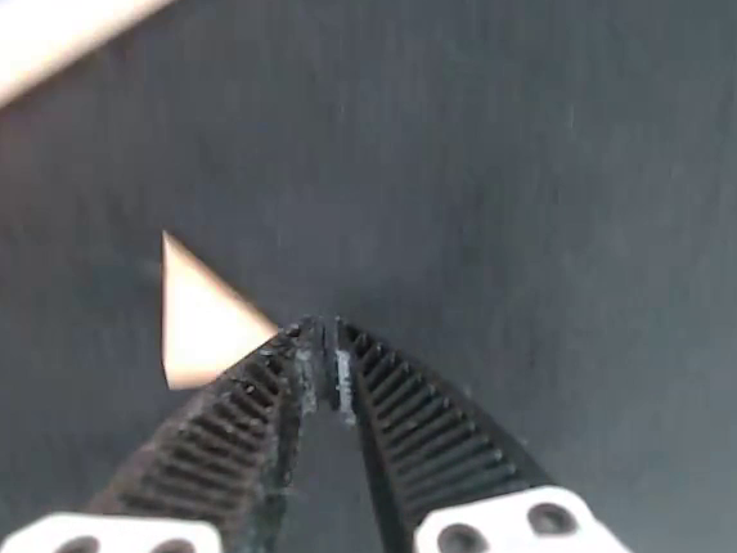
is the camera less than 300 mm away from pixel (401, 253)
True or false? true
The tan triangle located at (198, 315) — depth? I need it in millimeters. 150
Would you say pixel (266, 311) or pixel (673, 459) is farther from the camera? pixel (673, 459)
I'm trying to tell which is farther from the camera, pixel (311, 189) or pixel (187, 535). pixel (311, 189)
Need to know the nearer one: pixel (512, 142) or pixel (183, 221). pixel (183, 221)
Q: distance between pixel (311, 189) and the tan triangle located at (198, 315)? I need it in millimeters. 43
